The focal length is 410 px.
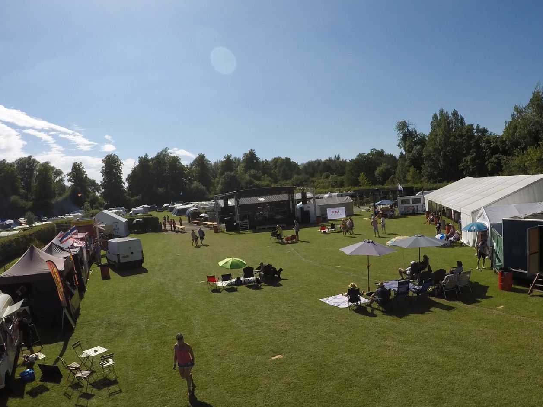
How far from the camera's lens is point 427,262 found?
591 inches

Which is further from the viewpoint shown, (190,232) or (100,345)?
(190,232)

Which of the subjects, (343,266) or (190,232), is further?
(190,232)

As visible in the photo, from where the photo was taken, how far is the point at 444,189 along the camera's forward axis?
35.2 meters

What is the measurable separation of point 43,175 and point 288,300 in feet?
272

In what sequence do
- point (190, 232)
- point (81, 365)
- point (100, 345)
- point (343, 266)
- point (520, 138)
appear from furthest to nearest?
point (520, 138) → point (190, 232) → point (343, 266) → point (100, 345) → point (81, 365)

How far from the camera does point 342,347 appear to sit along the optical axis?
10.0 meters

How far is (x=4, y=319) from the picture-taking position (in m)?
11.1

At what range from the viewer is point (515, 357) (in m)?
8.33

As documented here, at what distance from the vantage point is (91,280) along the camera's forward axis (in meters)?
22.0

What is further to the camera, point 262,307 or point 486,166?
point 486,166

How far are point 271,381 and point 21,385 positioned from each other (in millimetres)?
5937

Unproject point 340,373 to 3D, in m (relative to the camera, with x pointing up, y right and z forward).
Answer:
(-3.67, 1.52, 8.72)

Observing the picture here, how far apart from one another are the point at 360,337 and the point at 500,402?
4139 mm

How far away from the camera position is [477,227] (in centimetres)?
1741

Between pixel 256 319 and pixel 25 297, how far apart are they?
7321mm

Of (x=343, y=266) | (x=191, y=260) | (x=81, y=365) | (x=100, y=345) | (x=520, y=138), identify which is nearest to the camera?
(x=81, y=365)

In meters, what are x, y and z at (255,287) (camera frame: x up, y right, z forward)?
(-3.51, -0.57, 17.22)

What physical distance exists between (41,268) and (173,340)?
5409 millimetres

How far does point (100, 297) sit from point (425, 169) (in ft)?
181

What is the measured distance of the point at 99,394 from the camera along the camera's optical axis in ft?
30.5

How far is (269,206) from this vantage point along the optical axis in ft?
128

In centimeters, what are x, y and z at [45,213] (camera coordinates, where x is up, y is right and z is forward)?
(-195, -4329, 8571)
